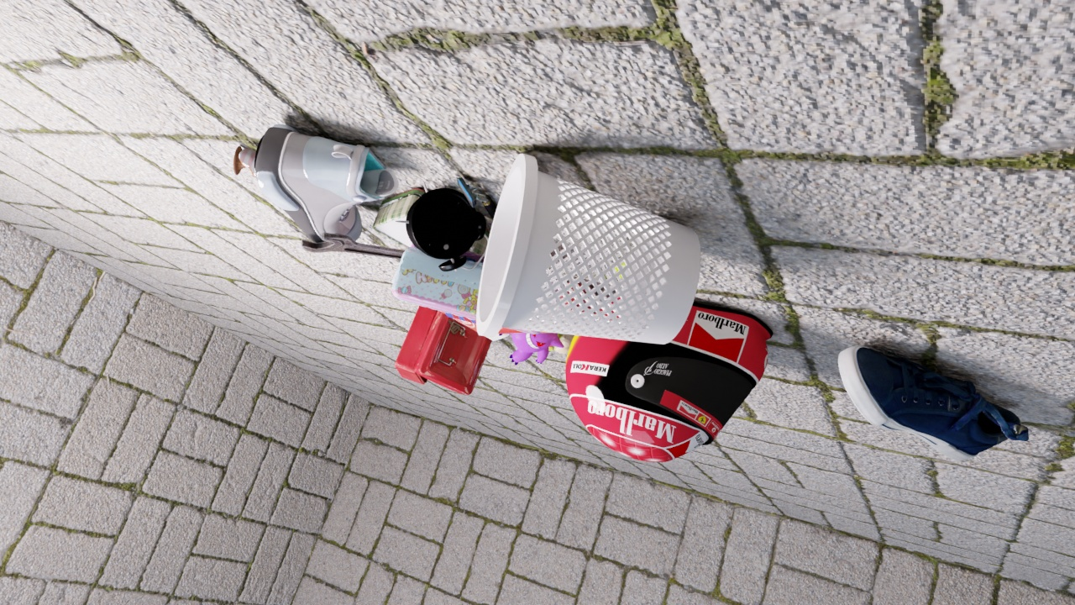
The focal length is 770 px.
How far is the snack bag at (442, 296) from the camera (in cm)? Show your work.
Edges: (392, 285), (478, 295)
Real span ~ 15.3 cm
Apparent span = sqrt((478 - 392)**2 + (295 - 285)**2) = 87 px
Depth = focal length * real span / apparent span = 770 * 15.3 / 87 = 135.4 cm
